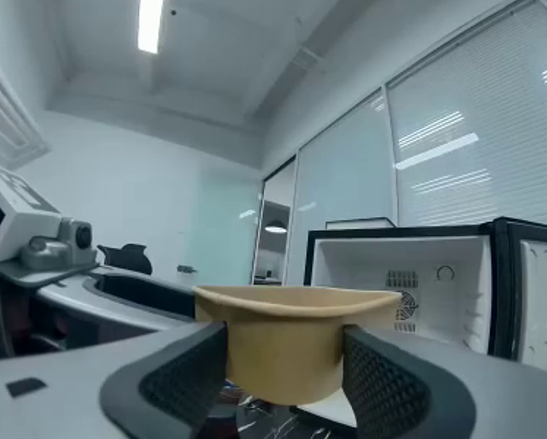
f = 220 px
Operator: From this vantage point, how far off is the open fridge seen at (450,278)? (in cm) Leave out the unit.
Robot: 49.0
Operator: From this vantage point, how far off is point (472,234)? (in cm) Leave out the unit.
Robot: 33.7
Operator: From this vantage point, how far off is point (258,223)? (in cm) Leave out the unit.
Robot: 284.3
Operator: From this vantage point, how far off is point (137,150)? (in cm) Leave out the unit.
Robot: 235.0
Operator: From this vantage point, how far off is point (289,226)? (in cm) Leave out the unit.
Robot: 208.1
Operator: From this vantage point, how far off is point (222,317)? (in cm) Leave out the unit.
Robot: 10.0
